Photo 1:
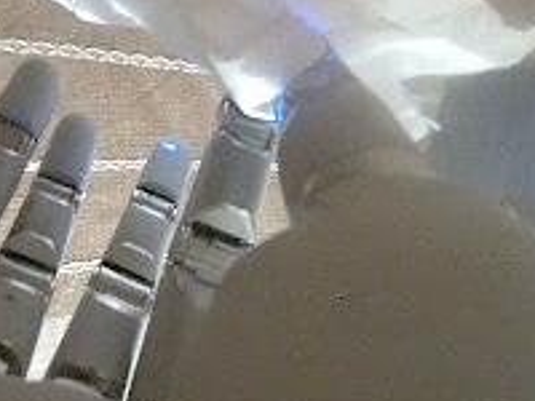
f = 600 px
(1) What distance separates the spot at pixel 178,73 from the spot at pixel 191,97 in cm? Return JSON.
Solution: {"result_cm": 3.3}
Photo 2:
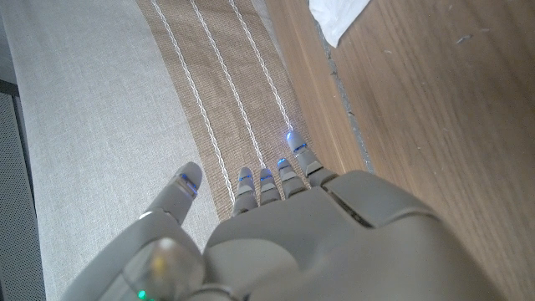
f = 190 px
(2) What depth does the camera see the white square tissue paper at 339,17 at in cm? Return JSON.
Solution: {"result_cm": 20.1}
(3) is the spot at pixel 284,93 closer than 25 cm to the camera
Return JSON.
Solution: {"result": false}
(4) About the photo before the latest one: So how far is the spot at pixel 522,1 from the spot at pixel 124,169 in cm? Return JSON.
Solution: {"result_cm": 41.4}
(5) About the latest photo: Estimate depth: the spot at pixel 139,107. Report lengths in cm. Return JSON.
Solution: {"result_cm": 54.7}
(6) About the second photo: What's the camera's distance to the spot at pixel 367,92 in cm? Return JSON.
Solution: {"result_cm": 20.5}
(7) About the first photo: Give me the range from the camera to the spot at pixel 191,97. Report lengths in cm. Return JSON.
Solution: {"result_cm": 69.1}
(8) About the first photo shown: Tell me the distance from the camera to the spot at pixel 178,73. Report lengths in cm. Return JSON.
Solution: {"result_cm": 67.0}
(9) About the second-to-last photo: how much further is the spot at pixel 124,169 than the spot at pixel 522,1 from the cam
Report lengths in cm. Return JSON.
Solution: {"result_cm": 30.4}
